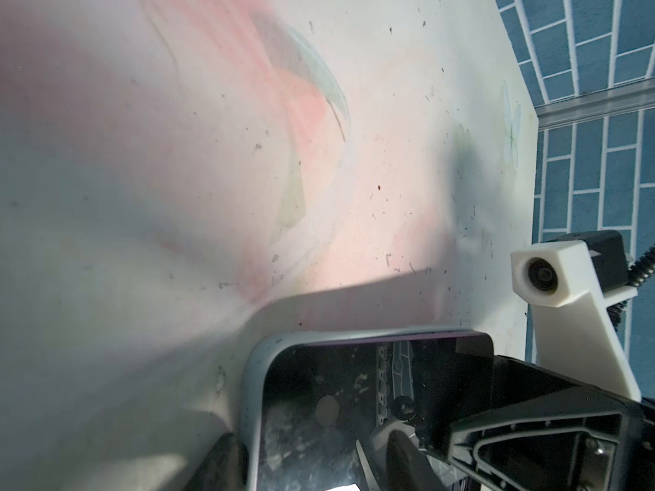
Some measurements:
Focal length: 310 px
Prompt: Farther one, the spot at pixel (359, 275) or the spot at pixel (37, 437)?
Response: the spot at pixel (359, 275)

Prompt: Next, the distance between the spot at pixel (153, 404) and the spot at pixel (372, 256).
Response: 4 in

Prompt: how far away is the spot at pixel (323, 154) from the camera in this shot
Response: 5 in

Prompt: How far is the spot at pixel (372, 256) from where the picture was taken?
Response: 6 in

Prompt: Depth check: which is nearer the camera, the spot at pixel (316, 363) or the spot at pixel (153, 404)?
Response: the spot at pixel (153, 404)

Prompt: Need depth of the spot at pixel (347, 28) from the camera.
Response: 6 in

